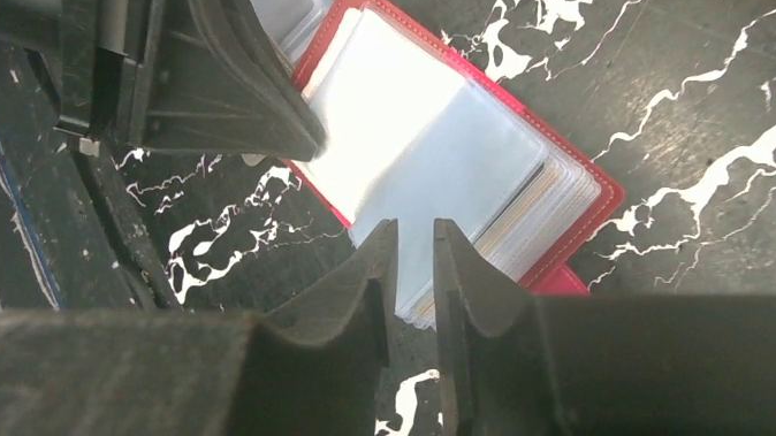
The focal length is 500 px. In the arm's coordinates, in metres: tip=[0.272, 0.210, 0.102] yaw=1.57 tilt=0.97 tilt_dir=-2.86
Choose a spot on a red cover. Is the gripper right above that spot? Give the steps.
Red cover: at (550, 277)
Going straight down, the gripper lands at: (487, 213)
Error right in the image ≈ 0.030 m
Error up in the image ≈ -0.027 m
Image right, in the arm's axes = (cos(yaw), sin(yaw)) = (cos(1.57), sin(1.57)) = (0.001, 1.000)
Image up, in the arm's axes = (-sin(yaw), cos(yaw)) = (-1.000, 0.001)
Move = error right · image right + error up · image up = 0.030 · (0.001, 1.000) + (-0.027) · (-1.000, 0.001) = (0.027, 0.030) m
New position = tip + move = (0.272, 0.210) + (0.027, 0.030) = (0.299, 0.240) m
Distance to move = √(0.027² + 0.030²) = 0.040 m
Lined up (within 0.02 m)? 0.040 ≥ 0.02, so no
